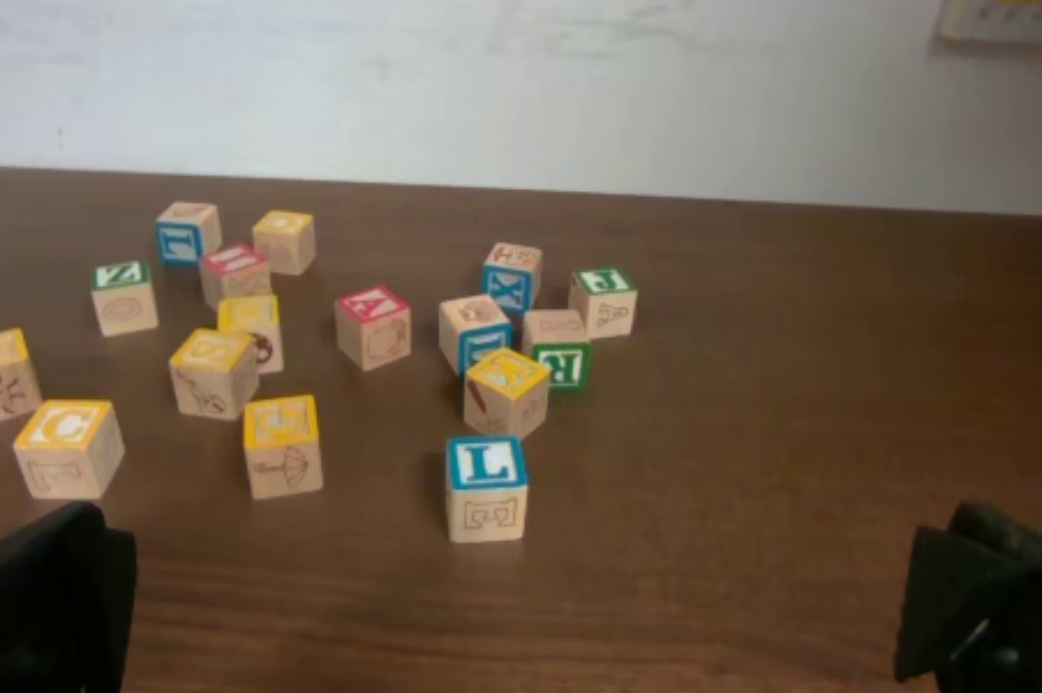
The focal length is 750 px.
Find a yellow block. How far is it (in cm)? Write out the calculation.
Position in the image: (280, 423)
Opposite edges: (244, 426), (315, 418)
Apparent span = sqrt((315 - 244)^2 + (426 - 418)^2) = 71 px
True span ≈ 3.0 cm
Distance = focal length * true span / apparent span = 750 * 3.0 / 71 = 31.7 cm
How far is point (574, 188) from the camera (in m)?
0.640
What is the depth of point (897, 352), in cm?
44.9
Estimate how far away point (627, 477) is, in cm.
34.7
